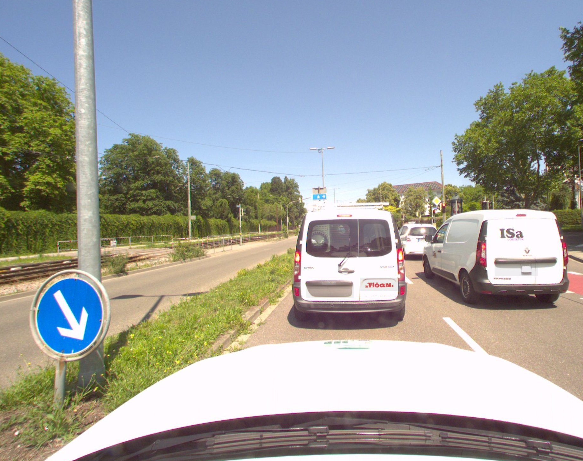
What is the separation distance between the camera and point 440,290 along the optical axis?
21.3 ft

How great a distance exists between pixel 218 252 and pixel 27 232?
13368 millimetres

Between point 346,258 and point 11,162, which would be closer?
point 346,258

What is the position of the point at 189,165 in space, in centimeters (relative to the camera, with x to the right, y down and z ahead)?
(-1393, -917, 4687)

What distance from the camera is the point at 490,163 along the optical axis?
3279cm

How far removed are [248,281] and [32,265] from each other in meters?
16.3

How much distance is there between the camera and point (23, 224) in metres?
24.1

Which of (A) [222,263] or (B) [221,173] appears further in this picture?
(B) [221,173]

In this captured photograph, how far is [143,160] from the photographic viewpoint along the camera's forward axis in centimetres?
4501

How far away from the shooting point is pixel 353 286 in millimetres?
4364

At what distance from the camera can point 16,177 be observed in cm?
3184

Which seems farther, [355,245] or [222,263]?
[222,263]

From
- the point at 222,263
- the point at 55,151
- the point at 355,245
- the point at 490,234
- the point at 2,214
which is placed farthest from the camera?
the point at 55,151

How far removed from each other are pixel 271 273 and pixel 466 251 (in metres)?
5.16

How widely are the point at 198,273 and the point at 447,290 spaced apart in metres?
8.27

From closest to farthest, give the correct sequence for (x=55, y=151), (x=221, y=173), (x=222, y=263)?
(x=222, y=263) < (x=55, y=151) < (x=221, y=173)

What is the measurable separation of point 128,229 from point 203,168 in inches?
646

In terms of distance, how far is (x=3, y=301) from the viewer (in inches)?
342

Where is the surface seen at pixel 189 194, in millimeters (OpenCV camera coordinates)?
(-13673, -5045, 46120)

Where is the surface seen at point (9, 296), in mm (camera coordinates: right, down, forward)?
(-6641, 1555, 8778)

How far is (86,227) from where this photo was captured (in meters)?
28.9

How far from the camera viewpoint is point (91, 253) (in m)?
25.6

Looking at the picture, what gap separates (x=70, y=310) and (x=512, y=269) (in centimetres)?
848
